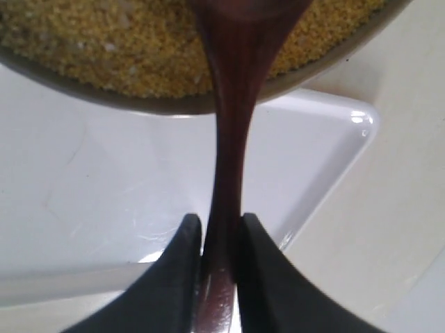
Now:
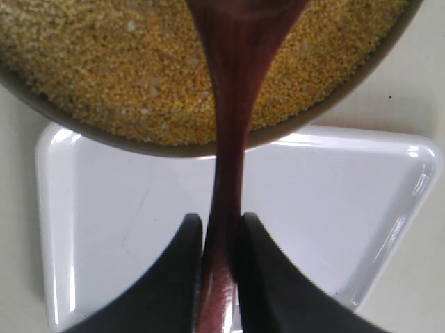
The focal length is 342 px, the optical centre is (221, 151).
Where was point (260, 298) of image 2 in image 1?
on the gripper
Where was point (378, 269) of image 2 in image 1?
[303, 223]
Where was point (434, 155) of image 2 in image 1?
[371, 121]
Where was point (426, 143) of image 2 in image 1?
[368, 109]
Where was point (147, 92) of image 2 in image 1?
[114, 20]
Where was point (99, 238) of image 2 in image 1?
[13, 197]
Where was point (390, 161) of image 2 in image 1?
[333, 125]
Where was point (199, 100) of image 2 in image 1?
[183, 42]
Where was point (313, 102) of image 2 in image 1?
[306, 60]
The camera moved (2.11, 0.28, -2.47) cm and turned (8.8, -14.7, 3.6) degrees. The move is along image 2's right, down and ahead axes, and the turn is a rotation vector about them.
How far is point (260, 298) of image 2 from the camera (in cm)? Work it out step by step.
Match in image 1: it moves with the camera, so can't triangulate
Estimated depth ~ 7.9 cm
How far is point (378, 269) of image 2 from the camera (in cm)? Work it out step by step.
Match in image 1: (303, 223)
Lens distortion: small
Corrected for the turn = (303, 223) rotated by (-8.8, 14.7, -3.6) degrees = (418, 282)
Parallax in x = 418 - 378 = 40 px
Pixels from centre = 418 - 221 = 197 px
Depth = (focal length * move right - pixels from centre * move ahead) / parallax = (342 * 2.11 - 197 * (-2.47)) / 40 = (721.62 - (-486.59)) / 40 = 1208.21 / 40 = 30.2 cm
